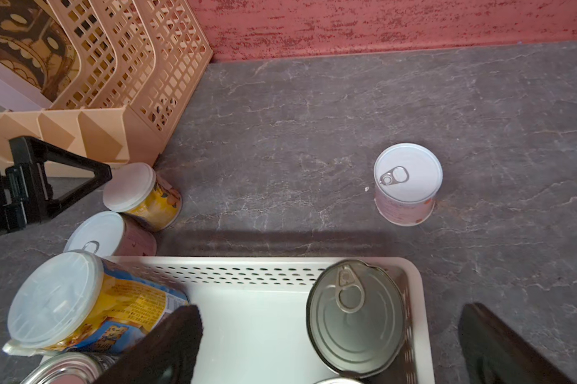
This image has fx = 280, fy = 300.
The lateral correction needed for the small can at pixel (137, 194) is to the left.
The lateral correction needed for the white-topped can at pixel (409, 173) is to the right.
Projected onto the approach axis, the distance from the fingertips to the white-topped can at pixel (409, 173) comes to 0.22 m.
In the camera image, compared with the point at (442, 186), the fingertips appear lower.
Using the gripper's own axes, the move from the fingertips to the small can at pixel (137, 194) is 0.24 m left, 0.10 m down and 0.24 m forward.
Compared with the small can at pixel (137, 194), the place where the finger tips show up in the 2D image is lower.
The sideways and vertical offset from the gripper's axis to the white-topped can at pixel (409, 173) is 0.09 m right and 0.07 m down.
